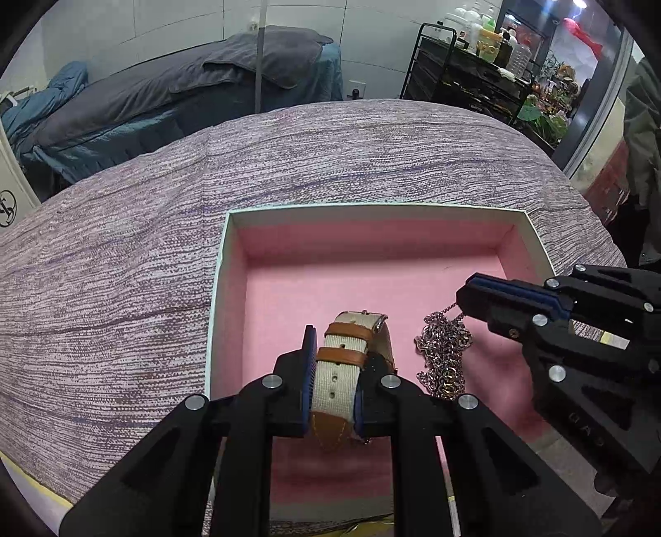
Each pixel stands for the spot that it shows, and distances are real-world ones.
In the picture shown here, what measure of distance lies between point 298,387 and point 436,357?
9.3 cm

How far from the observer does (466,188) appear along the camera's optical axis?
0.211 m

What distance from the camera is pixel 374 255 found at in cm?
16.9

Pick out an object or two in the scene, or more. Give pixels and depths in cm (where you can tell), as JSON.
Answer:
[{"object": "watch", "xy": [337, 384], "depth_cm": 7.9}, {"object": "purple-striped bedcover", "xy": [123, 289], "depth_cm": 14.8}, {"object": "chain", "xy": [444, 355]}, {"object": "open white box", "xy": [372, 208], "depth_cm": 13.4}]

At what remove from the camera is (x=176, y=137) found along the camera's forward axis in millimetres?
585

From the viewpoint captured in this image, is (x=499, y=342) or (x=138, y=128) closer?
(x=499, y=342)

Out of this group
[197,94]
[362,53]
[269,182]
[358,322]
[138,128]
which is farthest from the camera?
[362,53]

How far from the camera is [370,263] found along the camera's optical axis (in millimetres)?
168

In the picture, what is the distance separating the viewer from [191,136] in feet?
0.860

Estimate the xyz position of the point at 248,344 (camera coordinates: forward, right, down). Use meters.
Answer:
(0.139, -0.047, 0.046)

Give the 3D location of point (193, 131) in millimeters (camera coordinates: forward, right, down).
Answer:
(575, -390, -388)

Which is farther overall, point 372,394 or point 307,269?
point 307,269

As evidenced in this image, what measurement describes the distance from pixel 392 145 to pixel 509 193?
0.138 m

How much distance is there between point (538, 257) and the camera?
127 mm

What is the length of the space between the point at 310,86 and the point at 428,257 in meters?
0.651

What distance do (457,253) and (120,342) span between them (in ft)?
0.833

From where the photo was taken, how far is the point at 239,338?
13.3 cm

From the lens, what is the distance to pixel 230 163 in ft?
0.708
